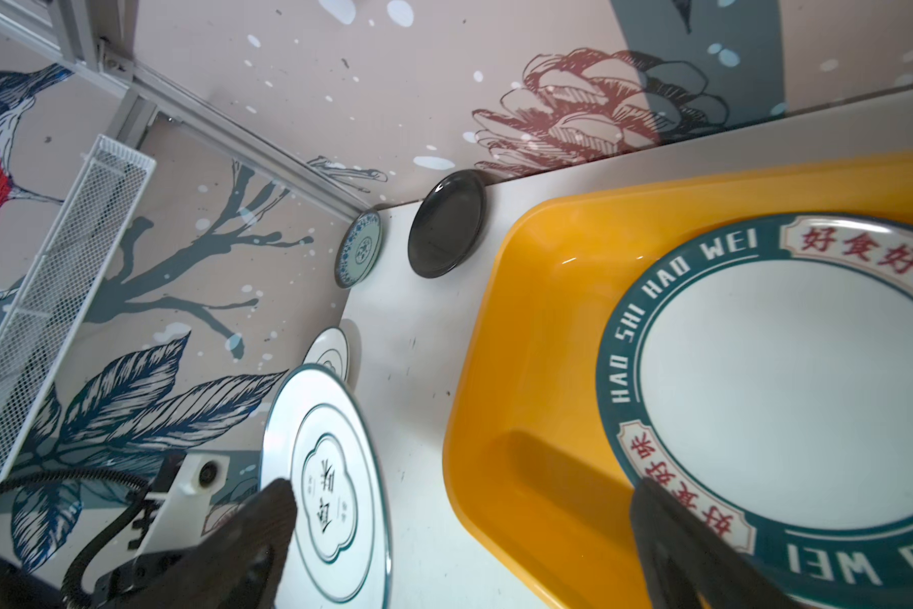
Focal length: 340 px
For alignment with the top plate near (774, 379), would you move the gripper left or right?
Right.
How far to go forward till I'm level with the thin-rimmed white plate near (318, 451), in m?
0.106 metres.
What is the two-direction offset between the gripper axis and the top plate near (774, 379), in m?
Right: 0.173 metres and down: 0.033 metres.
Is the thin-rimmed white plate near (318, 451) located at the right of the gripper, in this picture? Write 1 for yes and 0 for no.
0
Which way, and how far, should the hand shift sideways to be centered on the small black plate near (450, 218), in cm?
Left: 1.4 centimetres.
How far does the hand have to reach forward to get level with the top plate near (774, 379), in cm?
8.5 centimetres.
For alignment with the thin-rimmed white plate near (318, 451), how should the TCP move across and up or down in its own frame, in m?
Left: 0.098 metres and down: 0.107 metres.
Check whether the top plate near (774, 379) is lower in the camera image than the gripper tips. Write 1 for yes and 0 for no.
0.
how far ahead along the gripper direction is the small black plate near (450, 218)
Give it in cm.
41.6 centimetres.
